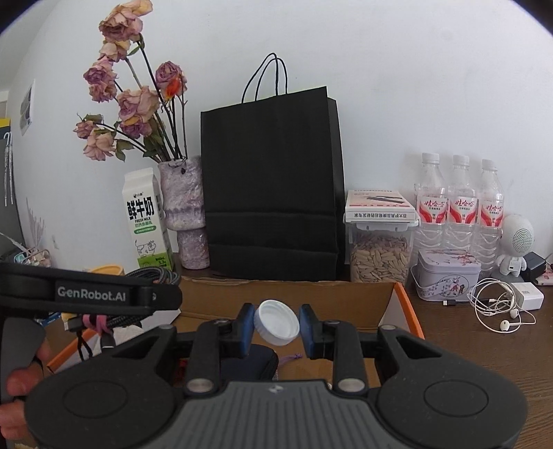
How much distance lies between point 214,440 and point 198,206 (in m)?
0.500

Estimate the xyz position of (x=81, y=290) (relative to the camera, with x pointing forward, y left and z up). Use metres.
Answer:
(0.099, 0.096, -0.020)

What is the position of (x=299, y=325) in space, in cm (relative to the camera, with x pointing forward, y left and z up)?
(12.8, -1.1, -3.9)

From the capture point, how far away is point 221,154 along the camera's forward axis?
44.1 centimetres

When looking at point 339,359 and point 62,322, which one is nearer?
point 339,359

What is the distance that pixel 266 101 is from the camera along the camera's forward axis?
1.259 feet

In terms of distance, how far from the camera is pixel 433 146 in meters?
0.387

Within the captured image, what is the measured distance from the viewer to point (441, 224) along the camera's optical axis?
38.7 cm

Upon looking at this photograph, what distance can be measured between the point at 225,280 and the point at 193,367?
277 millimetres

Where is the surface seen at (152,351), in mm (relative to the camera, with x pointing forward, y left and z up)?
(69, 39, -31)

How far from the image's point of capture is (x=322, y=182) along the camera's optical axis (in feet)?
1.249

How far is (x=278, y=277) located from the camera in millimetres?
468

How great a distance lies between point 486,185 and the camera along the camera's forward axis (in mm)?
342

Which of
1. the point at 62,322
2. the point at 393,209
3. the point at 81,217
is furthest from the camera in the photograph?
the point at 81,217

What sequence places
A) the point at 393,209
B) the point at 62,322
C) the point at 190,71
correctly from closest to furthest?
the point at 393,209
the point at 62,322
the point at 190,71

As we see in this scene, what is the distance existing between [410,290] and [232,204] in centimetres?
35.1

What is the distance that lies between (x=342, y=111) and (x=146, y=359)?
497mm

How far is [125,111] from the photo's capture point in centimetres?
36.0

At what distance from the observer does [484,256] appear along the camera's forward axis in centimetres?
36.6

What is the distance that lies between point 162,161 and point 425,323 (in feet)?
1.853

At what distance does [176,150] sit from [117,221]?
51.7 centimetres

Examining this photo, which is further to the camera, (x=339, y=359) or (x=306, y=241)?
(x=306, y=241)

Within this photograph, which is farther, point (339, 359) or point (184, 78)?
point (184, 78)
